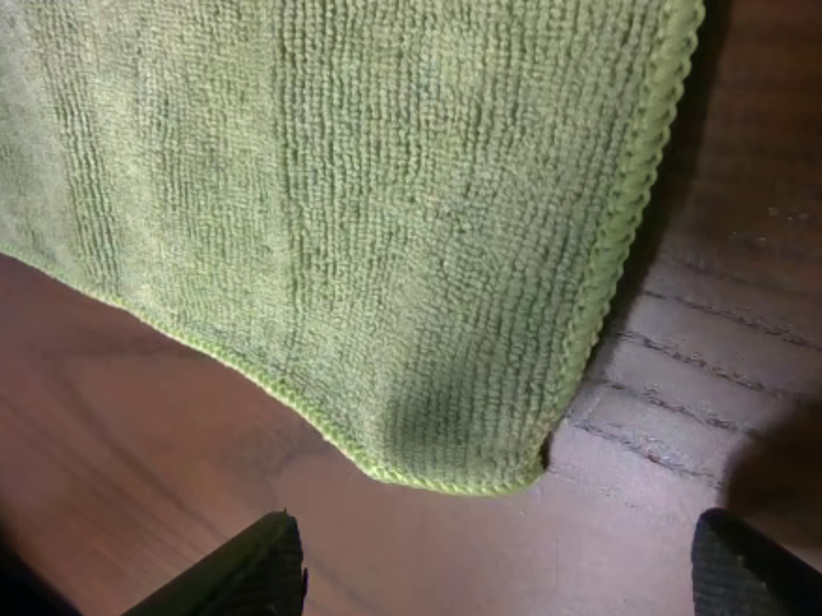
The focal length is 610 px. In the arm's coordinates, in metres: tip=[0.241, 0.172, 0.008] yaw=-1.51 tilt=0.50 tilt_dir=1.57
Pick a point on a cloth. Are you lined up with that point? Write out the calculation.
Cloth: at (336, 178)
Spot straight below the gripper: (550, 477)
Error right in the image ≈ -0.044 m
Error up in the image ≈ 0.052 m
Image right, in the arm's axes = (cos(yaw), sin(yaw)) = (cos(-1.51), sin(-1.51)) = (0.061, -0.998)
Image up, in the arm's axes = (-sin(yaw), cos(yaw)) = (0.998, 0.061)
Move = error right · image right + error up · image up = -0.044 · (0.061, -0.998) + 0.052 · (0.998, 0.061) = (0.049, 0.047) m
Goal = tip + move = (0.241, 0.172) + (0.049, 0.047) = (0.290, 0.219) m
Length of the move = √(0.049² + 0.047²) = 0.068 m
Lined up (within 0.02 m)? 0.068 ≥ 0.02, so no
